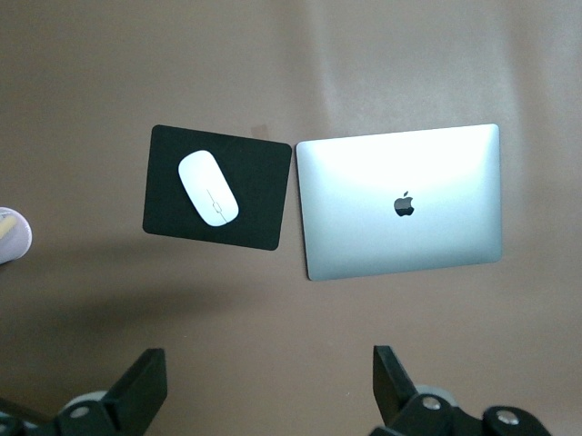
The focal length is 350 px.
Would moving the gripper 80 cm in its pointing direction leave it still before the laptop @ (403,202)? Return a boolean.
False
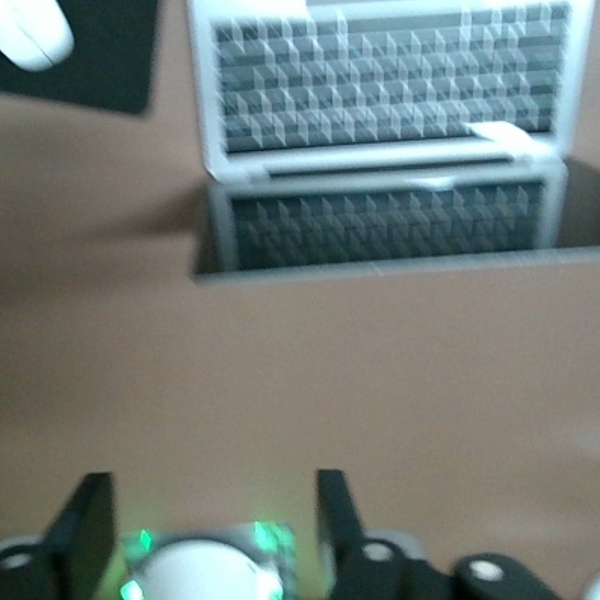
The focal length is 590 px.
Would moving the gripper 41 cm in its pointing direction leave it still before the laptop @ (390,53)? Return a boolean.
False
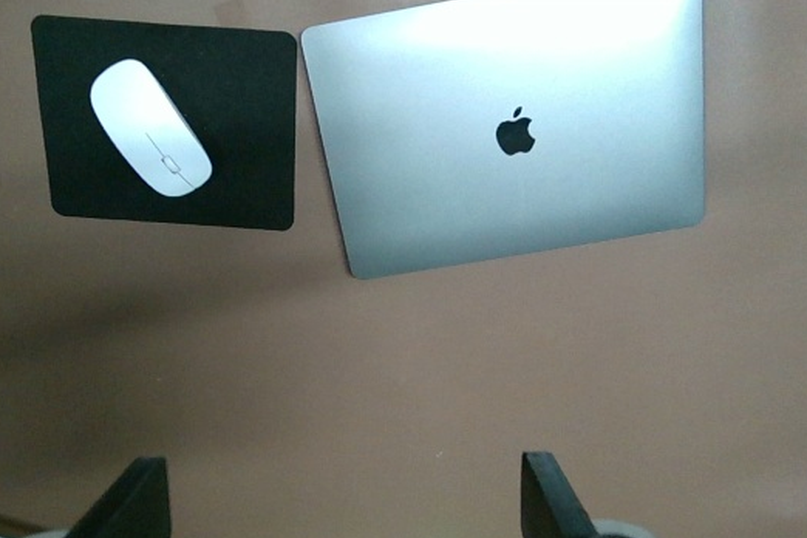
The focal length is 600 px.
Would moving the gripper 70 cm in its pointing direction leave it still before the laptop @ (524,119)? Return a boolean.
False
